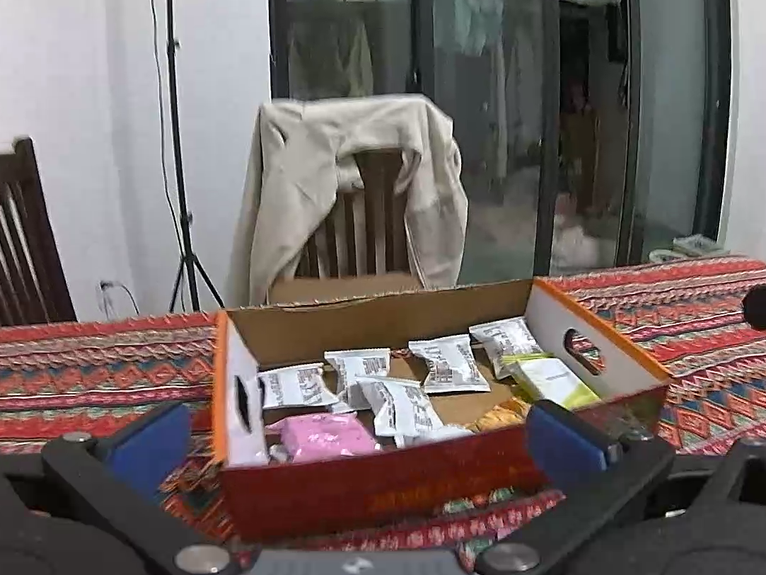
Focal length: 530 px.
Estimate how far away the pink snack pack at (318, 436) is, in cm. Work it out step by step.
Actual span ≈ 6.4 cm
Edges: (281, 440), (367, 432)
Span in the image = √((367 − 281)² + (440 − 432)²) = 86 px
Depth = focal length × actual span ÷ span in the image = 530 × 6.4 ÷ 86 = 39.4 cm
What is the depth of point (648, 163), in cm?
230.3
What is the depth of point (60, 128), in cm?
121.6
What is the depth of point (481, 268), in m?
2.45
